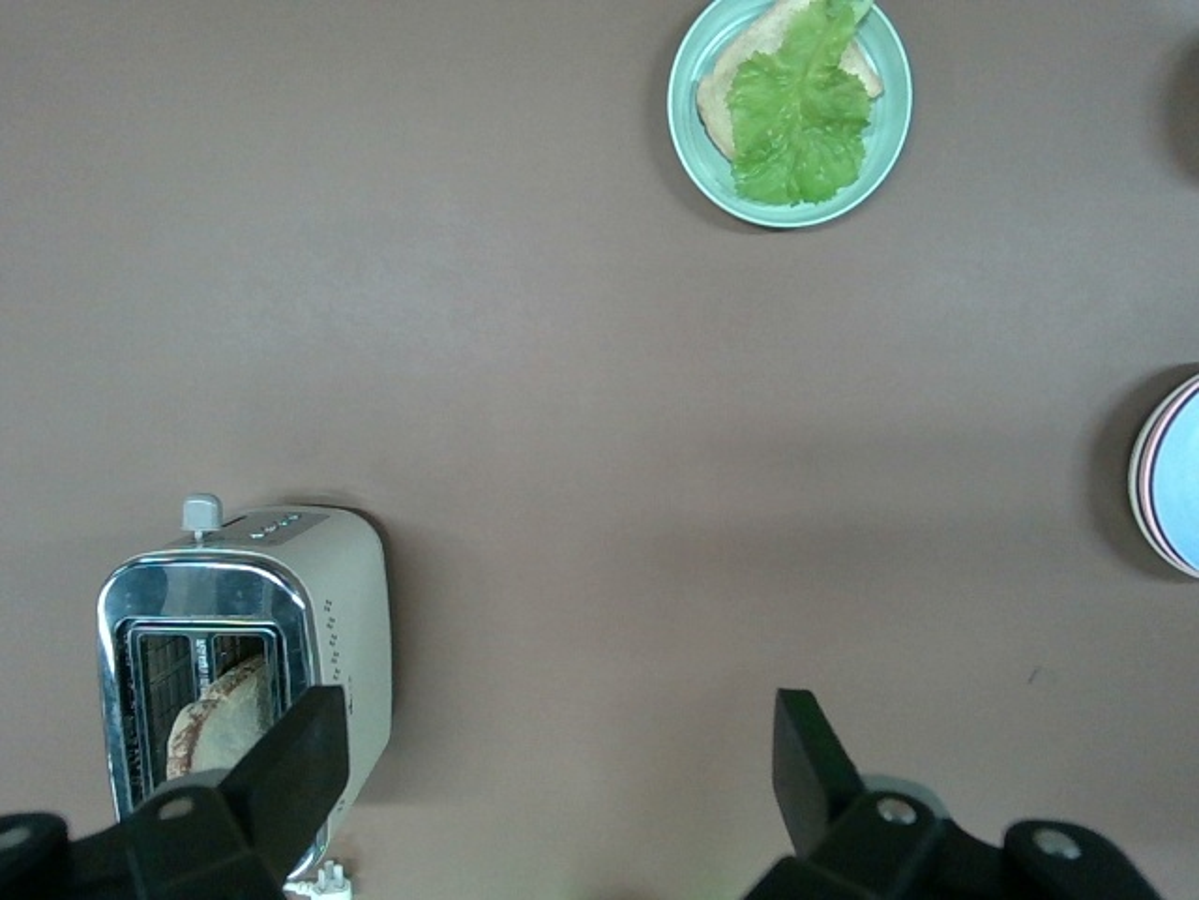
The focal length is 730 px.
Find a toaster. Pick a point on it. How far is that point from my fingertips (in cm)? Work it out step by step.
Where the fingertips would meet: pixel (559, 732), depth ≈ 16.4 cm
Toaster: pixel (272, 595), depth ≈ 49.2 cm
Ahead = object depth - fingertip depth = 49.2 - 16.4 = 32.8 cm
Right of the fingertips ≈ -21.6 cm
Down from the fingertips ≈ 3.1 cm
Distance = √(ahead² + right² + down²) = √(32.8² + (-21.6)² + 3.1²) = 39.4 cm
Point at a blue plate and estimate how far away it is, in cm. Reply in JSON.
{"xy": [888, 104], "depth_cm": 58.9}
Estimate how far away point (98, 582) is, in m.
0.671
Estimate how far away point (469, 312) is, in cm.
63.3
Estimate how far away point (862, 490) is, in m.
0.652
